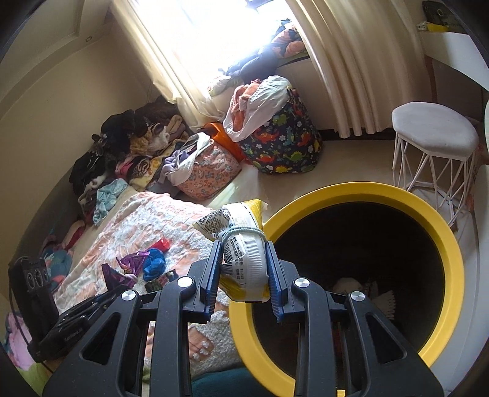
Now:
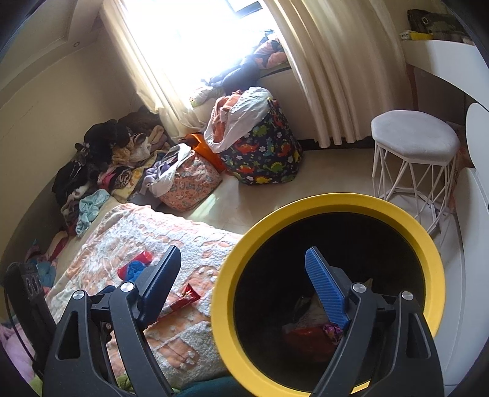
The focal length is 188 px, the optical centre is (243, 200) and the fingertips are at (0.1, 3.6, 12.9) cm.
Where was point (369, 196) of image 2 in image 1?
[391, 186]
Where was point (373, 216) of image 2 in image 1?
[395, 206]
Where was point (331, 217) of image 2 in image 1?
[352, 207]
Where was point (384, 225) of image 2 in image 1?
[405, 216]
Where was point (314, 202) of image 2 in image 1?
[336, 191]
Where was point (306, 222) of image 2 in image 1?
[327, 211]
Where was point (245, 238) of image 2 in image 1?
[266, 226]
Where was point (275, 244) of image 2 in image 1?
[297, 233]
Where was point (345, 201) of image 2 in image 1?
[367, 191]
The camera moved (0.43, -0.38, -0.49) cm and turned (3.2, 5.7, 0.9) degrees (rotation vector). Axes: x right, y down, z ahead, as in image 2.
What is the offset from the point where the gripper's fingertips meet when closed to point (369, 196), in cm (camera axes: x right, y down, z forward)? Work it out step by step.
Match in image 1: (391, 186)
Lens distortion: too large to triangulate
Depth by eye ~ 21.5 cm
Right of the camera ~ 17.3 cm
Down from the camera ~ -0.5 cm
From the fingertips = (right, down, depth) - fingertips = (17.3, -0.5, 21.5) - (0.1, 3.6, 12.9) = (17.2, -4.1, 8.6) cm
Is that point where the fingertips would close? no
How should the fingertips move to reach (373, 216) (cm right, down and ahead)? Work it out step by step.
Match in image 1: (395, 206)
Lens distortion: too large to triangulate
Depth by eye ~ 20.8 cm
Right of the camera ~ 17.5 cm
Down from the camera ~ 2.2 cm
From the fingertips = (right, down, depth) - fingertips = (17.5, 2.2, 20.8) - (0.1, 3.6, 12.9) = (17.4, -1.4, 7.9) cm
Is that point where the fingertips would close? no
